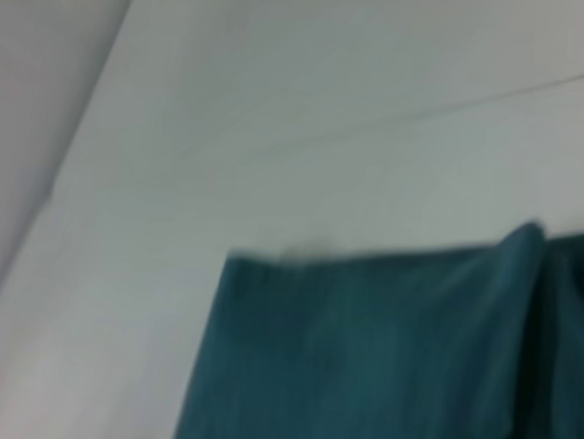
Input: What's the camera's distance to the shirt at (402, 390)?
Output: 40.6 cm.
Input: The spot at (486, 258) and the spot at (74, 205): which one is nearer to the camera?
Output: The spot at (486, 258).
Input: Give the 3D distance separating the shirt at (402, 390) and the spot at (74, 205).
Output: 53.7 cm.
Input: What's the camera's distance to the spot at (189, 390)?
Output: 52.4 cm.
Input: Nearer to camera: the spot at (129, 271), or the spot at (268, 335)?
Output: The spot at (268, 335).
Input: The spot at (69, 273): more than 30 cm from the lens or not? Return a boolean.
Output: True
Input: For this image, determine the depth of the spot at (481, 252).
Output: 41.4 cm.
